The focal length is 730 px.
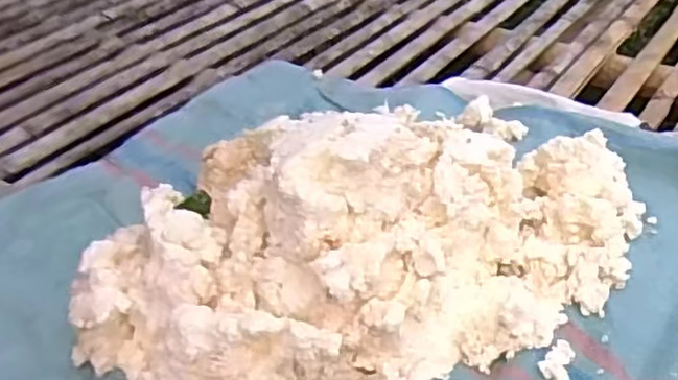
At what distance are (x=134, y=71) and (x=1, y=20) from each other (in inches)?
16.27

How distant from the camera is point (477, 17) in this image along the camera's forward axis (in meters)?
1.323

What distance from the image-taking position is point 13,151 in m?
1.179

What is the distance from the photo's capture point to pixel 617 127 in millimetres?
925

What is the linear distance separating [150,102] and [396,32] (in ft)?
1.395

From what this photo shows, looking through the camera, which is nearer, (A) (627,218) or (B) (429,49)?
(A) (627,218)

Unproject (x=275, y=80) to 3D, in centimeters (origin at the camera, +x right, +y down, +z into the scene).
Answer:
(-9.1, -17.0, 118.9)

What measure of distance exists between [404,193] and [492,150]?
0.380ft

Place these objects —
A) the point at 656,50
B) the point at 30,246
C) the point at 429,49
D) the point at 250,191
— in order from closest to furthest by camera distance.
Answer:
the point at 250,191 < the point at 30,246 < the point at 656,50 < the point at 429,49

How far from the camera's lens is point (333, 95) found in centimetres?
113.9

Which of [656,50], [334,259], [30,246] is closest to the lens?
[334,259]

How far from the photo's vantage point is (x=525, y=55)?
1.193 meters

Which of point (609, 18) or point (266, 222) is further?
point (609, 18)

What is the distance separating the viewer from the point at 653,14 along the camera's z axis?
1.227m

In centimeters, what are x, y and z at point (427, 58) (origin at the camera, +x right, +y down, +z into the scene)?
(15.3, -22.1, 123.0)

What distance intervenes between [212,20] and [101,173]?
0.559m

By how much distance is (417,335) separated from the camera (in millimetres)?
720

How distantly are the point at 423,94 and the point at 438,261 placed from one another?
43.2 centimetres

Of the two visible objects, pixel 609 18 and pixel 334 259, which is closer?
pixel 334 259

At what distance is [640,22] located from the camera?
47.76 inches

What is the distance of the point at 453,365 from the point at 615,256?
21.2 centimetres

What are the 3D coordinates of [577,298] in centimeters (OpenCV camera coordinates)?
(24.7, 11.3, 72.7)

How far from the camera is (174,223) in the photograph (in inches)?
29.95
